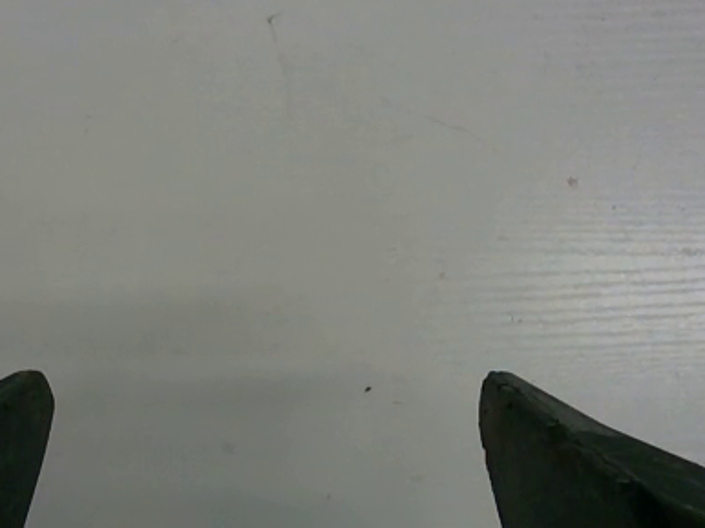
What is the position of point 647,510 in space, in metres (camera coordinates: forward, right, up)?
(0.081, 0.033, -0.028)

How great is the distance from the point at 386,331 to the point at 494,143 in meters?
0.076

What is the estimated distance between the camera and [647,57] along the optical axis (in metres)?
0.257

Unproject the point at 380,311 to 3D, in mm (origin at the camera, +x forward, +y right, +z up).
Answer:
(255, 10, -17)

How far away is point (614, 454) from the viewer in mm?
98

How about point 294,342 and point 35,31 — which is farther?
point 35,31

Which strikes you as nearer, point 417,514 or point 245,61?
point 417,514

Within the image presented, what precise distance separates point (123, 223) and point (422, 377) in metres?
0.125

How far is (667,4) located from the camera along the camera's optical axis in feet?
0.849

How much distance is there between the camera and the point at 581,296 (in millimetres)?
251

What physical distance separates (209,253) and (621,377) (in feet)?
0.494

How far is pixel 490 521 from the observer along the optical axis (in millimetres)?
245

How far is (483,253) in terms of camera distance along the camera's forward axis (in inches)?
10.03

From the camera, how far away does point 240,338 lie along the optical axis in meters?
0.258

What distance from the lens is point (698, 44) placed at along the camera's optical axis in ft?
0.842

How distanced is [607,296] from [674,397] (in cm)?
4.0

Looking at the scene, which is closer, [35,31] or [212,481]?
[212,481]

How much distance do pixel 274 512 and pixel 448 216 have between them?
0.402 feet

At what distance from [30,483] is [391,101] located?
182 millimetres

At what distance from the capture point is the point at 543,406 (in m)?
0.120

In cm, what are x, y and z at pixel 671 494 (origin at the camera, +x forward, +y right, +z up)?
(8.4, 3.7, -2.7)
